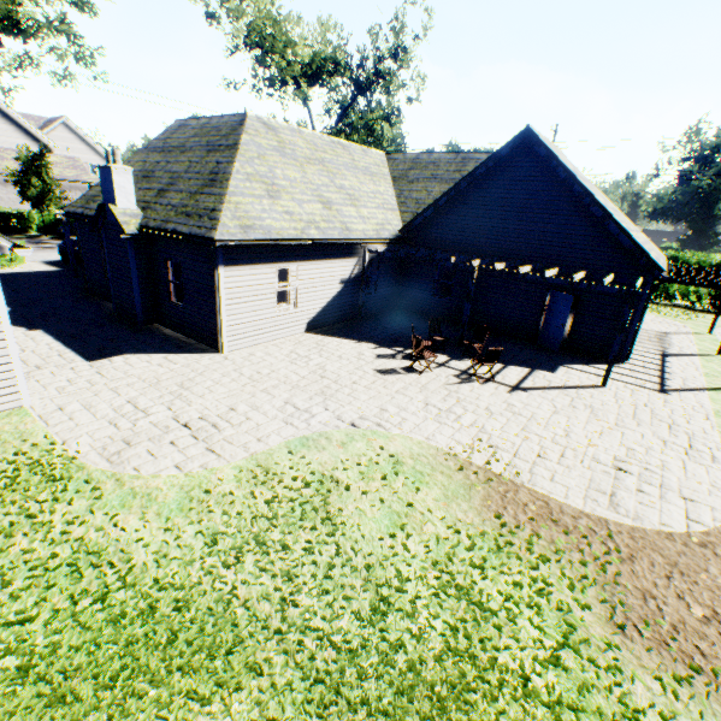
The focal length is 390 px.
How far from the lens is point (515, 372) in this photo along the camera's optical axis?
12.5 m

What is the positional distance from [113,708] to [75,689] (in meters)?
0.51

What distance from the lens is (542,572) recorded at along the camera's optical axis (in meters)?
5.40

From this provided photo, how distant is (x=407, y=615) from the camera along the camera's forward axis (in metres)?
4.64

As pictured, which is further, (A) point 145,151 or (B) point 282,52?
(B) point 282,52

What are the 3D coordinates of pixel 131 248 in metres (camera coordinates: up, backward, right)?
(3.73, -12.89, -7.63)

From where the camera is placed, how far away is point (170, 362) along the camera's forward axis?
1110cm

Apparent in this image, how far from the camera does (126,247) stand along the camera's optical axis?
13.0 m

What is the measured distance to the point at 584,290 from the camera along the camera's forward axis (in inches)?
566

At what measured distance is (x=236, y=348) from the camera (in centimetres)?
1240

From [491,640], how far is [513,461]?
397 centimetres

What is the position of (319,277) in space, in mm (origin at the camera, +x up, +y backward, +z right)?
(3132, -14538, -1551)

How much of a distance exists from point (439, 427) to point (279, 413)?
3.71m

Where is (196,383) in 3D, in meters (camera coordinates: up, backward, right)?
(-0.59, -10.01, -4.24)

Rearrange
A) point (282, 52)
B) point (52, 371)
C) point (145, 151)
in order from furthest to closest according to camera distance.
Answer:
point (282, 52), point (145, 151), point (52, 371)

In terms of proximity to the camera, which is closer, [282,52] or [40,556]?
[40,556]

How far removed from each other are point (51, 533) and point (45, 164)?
38200 millimetres

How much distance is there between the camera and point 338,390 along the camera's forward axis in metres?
10.3

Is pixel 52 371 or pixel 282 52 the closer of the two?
pixel 52 371

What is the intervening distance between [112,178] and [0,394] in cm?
793

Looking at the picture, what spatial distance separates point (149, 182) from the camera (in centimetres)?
1492

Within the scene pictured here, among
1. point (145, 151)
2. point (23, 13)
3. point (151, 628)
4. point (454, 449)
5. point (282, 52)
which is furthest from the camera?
point (282, 52)

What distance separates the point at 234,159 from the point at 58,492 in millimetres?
11665
